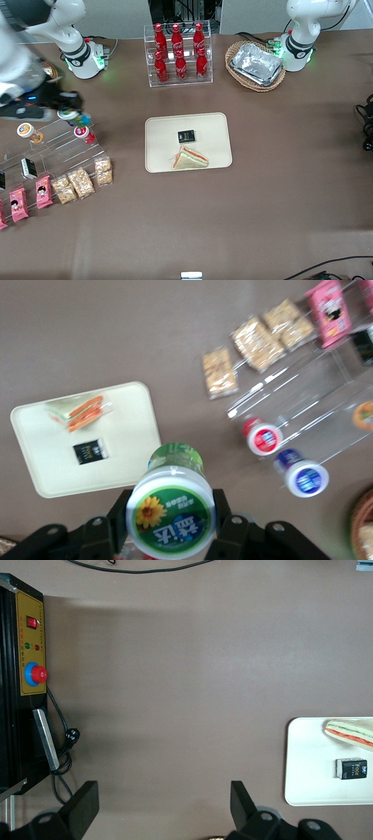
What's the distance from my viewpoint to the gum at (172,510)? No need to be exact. ~5 inches
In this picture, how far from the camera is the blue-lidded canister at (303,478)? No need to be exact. ~13 inches
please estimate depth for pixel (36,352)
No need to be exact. ~22 inches
